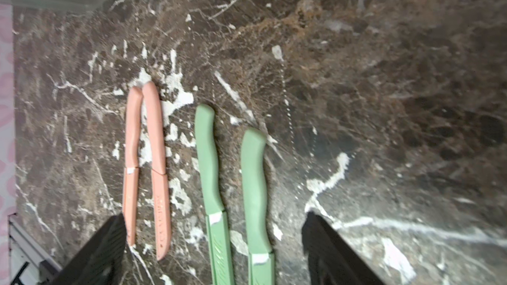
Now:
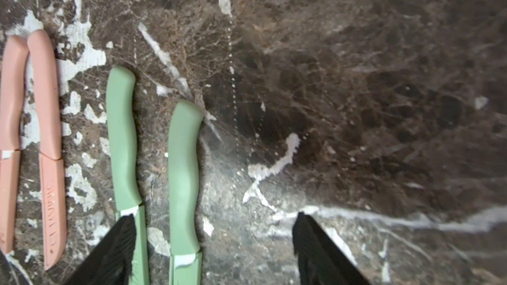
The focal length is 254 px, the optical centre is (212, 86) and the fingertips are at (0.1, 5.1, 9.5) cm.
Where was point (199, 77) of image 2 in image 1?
[262, 109]
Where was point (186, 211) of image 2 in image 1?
[259, 218]
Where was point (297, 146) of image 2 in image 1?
[347, 164]
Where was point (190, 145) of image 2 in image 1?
[257, 163]
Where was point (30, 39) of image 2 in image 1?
[144, 88]
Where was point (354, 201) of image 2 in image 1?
[406, 214]
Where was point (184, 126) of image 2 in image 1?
[252, 148]
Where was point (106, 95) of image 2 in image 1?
[195, 126]
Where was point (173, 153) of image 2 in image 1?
[245, 170]
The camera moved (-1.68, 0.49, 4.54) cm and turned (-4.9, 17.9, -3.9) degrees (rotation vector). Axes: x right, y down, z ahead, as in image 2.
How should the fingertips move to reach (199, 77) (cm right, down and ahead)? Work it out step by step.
Match in image 1: (262, 109)
Lens distortion: small
Without the rotation = (262, 109) rotated by (4.9, -17.9, 3.9) degrees = (181, 88)
Disparity in x = 181 - 199 = -18 px
Pixels from centre = 181 - 212 = -31 px
Depth = (focal length × move right - pixels from centre × move ahead) / disparity = (254 × (-1.68) - (-31) × 4.54) / (-18) = (-426.72 - (-140.74)) / (-18) = -285.98 / (-18) = 15.9 cm
Right of the camera = (x - centre x) × depth / focal length = (199 - 212) × 15.9 / 254 = -0.8 cm
Down from the camera = (y - centre y) × depth / focal length = (77 - 86) × 15.9 / 254 = -0.6 cm
Offset = (right, down, depth) - fingertips = (-0.8, -0.6, 15.9) - (0.1, 5.1, 9.5) = (-0.9, -5.7, 6.4) cm
Would the fingertips close on that exact spot? no
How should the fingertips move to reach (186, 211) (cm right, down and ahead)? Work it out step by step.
Match in image 1: (259, 218)
Lens distortion: small, but non-square pixels can throw off triangulation
Depth ≈ 15.0 cm
Right of the camera ≈ -1.5 cm
Down from the camera ≈ 6.9 cm
Offset = (right, down, depth) - fingertips = (-1.5, 6.9, 15.0) - (0.1, 5.1, 9.5) = (-1.6, 1.8, 5.5) cm
Would the fingertips close on that exact spot? no
